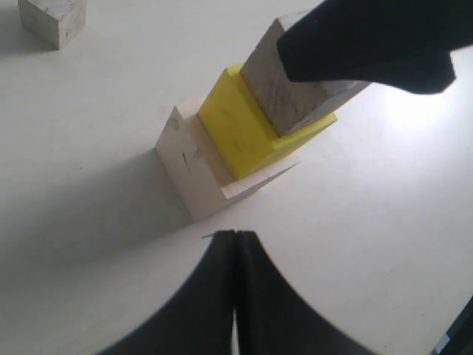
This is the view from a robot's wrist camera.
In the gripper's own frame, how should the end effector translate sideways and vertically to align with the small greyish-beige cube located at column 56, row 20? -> 15.0 centimeters to the left / 7.4 centimeters up
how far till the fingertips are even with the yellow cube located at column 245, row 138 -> 12.4 centimeters
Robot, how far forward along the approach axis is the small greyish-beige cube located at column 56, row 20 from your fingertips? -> 22.6 centimeters
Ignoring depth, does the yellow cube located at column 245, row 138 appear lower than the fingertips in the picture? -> no
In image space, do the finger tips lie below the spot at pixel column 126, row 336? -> no
